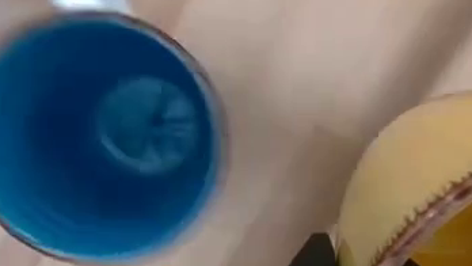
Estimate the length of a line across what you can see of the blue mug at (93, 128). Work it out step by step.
True size: about 8.1 cm
Opposite edges: (93, 12), (93, 262)
Size in pixels = 262 - 12 = 250 px
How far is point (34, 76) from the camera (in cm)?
15.7
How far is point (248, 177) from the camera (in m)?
0.256
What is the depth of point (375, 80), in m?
0.253
